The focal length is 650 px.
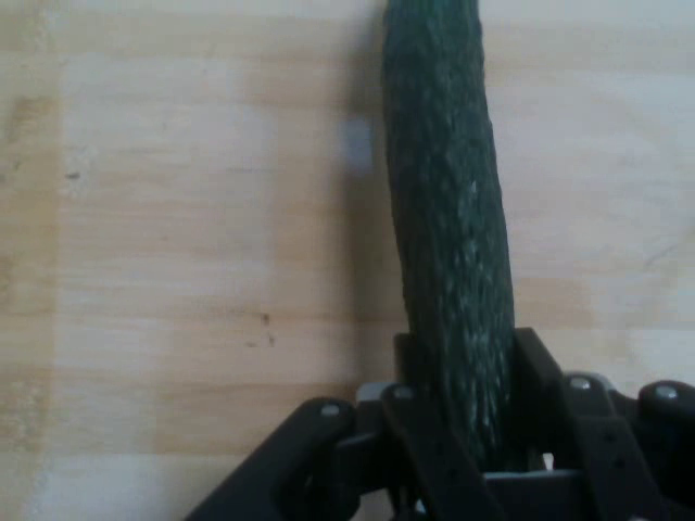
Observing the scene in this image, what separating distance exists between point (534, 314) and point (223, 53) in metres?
0.163

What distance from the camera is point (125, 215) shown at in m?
0.244

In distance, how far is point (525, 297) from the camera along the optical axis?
9.42 inches

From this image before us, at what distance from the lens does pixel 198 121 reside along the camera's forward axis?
0.261 meters

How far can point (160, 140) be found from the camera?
25.7 centimetres

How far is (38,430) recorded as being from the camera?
213 millimetres

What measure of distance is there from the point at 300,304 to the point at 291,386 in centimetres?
3.0

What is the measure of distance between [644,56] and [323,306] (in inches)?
7.07

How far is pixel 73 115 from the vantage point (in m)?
0.258

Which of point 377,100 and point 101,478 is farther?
point 377,100

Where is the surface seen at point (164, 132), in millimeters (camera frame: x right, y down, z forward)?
(-72, -50, 258)

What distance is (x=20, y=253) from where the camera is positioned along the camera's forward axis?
0.236 meters

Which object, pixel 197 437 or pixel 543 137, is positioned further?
pixel 543 137

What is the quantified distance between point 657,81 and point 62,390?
26.3 centimetres

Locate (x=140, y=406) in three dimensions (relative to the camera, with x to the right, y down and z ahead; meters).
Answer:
(-0.069, 0.049, 0.218)

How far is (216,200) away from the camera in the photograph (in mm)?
248

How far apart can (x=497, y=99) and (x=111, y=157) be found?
15.6 cm

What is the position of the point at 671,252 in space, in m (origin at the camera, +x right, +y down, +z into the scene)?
(0.123, -0.003, 0.252)

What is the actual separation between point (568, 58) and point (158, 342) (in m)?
0.205

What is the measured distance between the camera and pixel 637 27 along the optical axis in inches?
11.47
